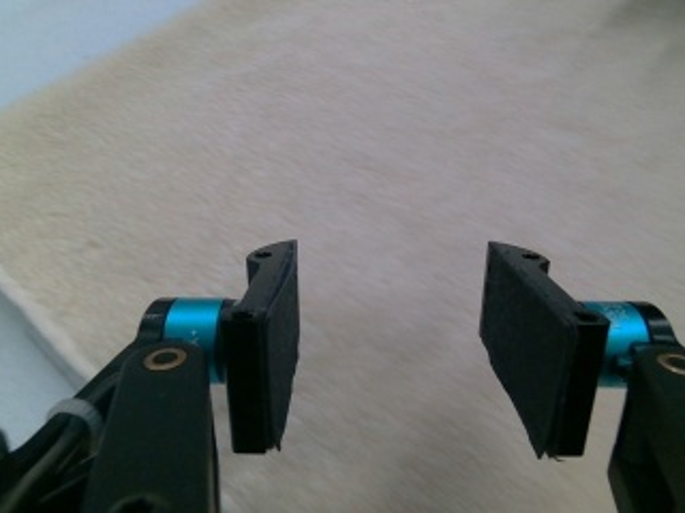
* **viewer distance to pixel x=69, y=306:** 6.7 in
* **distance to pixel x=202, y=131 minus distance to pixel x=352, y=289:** 1.9 in
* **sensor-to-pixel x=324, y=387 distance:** 6.0 in
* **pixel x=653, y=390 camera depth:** 2.5 in
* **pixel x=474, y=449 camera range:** 5.5 in
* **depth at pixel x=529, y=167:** 8.0 in
